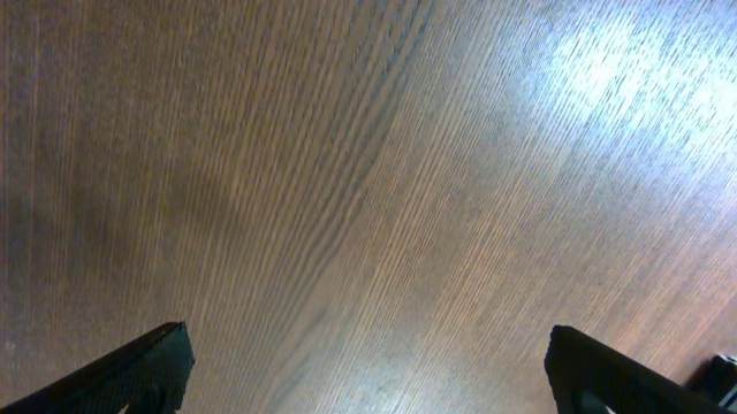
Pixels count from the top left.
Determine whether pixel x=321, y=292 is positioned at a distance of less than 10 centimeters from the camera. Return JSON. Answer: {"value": false}
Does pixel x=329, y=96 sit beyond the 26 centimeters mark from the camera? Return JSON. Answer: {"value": false}
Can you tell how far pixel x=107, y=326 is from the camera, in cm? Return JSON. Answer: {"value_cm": 20.1}
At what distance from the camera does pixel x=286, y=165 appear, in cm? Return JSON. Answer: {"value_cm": 18.0}
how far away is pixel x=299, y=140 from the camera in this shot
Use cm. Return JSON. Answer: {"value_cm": 17.6}
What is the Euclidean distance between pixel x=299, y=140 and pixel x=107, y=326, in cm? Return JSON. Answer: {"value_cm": 14.8}
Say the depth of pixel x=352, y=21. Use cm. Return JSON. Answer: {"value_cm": 15.9}
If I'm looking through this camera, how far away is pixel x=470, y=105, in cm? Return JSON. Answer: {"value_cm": 18.1}
